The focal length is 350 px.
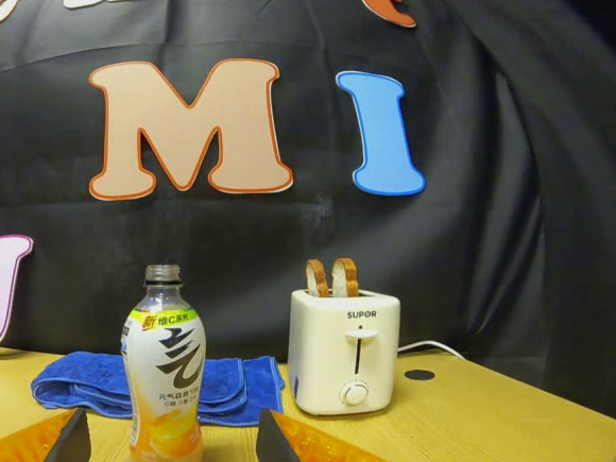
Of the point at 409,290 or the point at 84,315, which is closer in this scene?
the point at 84,315

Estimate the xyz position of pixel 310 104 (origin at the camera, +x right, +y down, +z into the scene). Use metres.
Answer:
(0.026, -0.309, 0.699)

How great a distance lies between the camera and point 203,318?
2.028ft

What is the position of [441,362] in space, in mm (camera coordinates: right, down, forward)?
(306, 288, 632)

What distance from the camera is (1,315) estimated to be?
0.435m

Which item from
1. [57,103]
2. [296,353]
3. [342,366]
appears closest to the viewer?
[342,366]

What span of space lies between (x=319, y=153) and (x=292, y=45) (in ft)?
1.032

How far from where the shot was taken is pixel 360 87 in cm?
74.1

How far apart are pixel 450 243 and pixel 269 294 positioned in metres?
0.477

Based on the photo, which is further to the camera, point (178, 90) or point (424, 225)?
point (424, 225)

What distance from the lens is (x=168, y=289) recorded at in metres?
0.234

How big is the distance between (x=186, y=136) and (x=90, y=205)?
0.247 metres

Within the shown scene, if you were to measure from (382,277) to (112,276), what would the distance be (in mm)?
572

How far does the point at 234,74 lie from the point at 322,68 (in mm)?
215

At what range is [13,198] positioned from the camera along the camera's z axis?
20.22 inches

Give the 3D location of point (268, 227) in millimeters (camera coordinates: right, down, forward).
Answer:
(-78, -7, 661)

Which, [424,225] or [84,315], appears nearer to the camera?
[84,315]

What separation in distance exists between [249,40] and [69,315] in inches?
31.85

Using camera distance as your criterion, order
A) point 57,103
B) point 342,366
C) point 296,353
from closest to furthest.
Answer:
point 342,366 < point 296,353 < point 57,103

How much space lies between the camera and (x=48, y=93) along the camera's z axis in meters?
0.530

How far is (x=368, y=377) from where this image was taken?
38.2cm

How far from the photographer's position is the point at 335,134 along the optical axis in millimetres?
715

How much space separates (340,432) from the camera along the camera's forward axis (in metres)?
0.345
